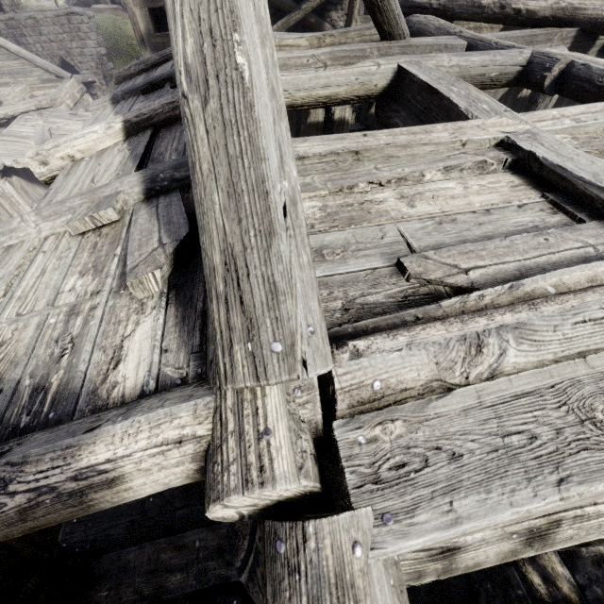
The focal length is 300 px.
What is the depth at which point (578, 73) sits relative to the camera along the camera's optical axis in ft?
12.6

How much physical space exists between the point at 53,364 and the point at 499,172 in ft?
11.4

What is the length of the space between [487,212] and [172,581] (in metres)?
4.41

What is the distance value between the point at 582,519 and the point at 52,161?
571 centimetres

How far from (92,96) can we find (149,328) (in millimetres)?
31499

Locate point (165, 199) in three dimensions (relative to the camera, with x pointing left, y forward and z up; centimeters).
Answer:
(110, 243, 83)

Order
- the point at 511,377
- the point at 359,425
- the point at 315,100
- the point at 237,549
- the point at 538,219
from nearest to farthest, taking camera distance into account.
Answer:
the point at 359,425 < the point at 511,377 < the point at 237,549 < the point at 538,219 < the point at 315,100

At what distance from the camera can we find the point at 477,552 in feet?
3.86

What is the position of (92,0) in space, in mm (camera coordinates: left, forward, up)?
(28596, 41312, 41248)

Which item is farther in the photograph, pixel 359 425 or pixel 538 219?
pixel 538 219

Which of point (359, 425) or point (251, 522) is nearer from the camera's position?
point (359, 425)

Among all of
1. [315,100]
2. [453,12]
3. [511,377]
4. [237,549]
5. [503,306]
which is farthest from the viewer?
[453,12]

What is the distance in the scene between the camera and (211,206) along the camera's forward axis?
1082 millimetres

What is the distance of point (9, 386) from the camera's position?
5.46ft

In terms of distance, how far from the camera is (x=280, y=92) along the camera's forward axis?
4.10 feet

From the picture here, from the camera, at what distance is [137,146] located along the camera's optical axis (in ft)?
11.1

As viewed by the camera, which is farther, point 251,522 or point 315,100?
point 315,100

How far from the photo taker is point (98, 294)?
1985mm

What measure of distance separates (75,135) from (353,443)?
4.86 meters

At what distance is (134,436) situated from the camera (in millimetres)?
1165

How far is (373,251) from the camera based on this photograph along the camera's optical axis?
1.94 metres

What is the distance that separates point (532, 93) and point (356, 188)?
23.8 ft

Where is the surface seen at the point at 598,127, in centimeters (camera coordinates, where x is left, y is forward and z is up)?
(-272, 277, 160)
